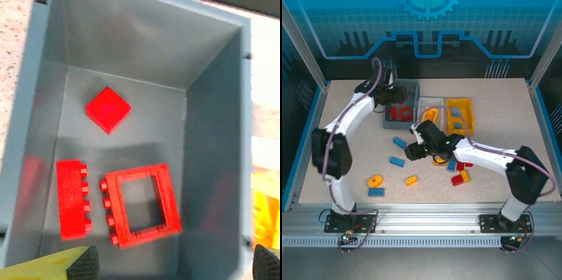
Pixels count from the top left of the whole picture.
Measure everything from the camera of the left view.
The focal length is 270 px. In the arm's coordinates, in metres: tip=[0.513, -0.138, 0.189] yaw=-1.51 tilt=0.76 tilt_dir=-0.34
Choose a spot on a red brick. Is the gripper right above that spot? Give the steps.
Red brick: pixel (71, 198)
Going straight down, the gripper lands at: (118, 237)
Offset right in the image ≈ -0.039 m
Offset up in the image ≈ 0.031 m
Image right, in the arm's axes = (cos(yaw), sin(yaw)) = (cos(-1.51), sin(-1.51)) = (0.061, -0.998)
Image up, in the arm's axes = (-sin(yaw), cos(yaw)) = (0.998, 0.061)
Move = offset right × image right + offset up × image up = -0.039 × (0.061, -0.998) + 0.031 × (0.998, 0.061) = (0.029, 0.041) m
New position = tip + move = (0.513, -0.138) + (0.029, 0.041) = (0.542, -0.097) m
Length of the move = √(0.029² + 0.041²) = 0.050 m
Lined up (within 0.02 m)? 0.050 ≥ 0.02, so no
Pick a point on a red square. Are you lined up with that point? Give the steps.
Red square: pixel (108, 109)
Going straight down, the gripper lands at: (118, 237)
Offset right in the image ≈ -0.014 m
Offset up in the image ≈ 0.120 m
Image right, in the arm's axes = (cos(yaw), sin(yaw)) = (cos(-1.51), sin(-1.51)) = (0.061, -0.998)
Image up, in the arm's axes = (-sin(yaw), cos(yaw)) = (0.998, 0.061)
Move = offset right × image right + offset up × image up = -0.014 × (0.061, -0.998) + 0.120 × (0.998, 0.061) = (0.119, 0.021) m
New position = tip + move = (0.513, -0.138) + (0.119, 0.021) = (0.632, -0.117) m
Length of the move = √(0.119² + 0.021²) = 0.121 m
Lined up (within 0.02 m)? 0.121 ≥ 0.02, so no
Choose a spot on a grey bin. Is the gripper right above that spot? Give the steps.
Grey bin: pixel (214, 170)
Going straight down, the gripper lands at: (118, 237)
Offset right in the image ≈ 0.069 m
Offset up in the image ≈ 0.054 m
Image right, in the arm's axes = (cos(yaw), sin(yaw)) = (cos(-1.51), sin(-1.51)) = (0.061, -0.998)
Image up, in the arm's axes = (-sin(yaw), cos(yaw)) = (0.998, 0.061)
Move = offset right × image right + offset up × image up = 0.069 × (0.061, -0.998) + 0.054 × (0.998, 0.061) = (0.058, -0.066) m
New position = tip + move = (0.513, -0.138) + (0.058, -0.066) = (0.571, -0.204) m
Length of the move = √(0.058² + (-0.066)²) = 0.088 m
Lined up (within 0.02 m)? 0.088 ≥ 0.02, so no
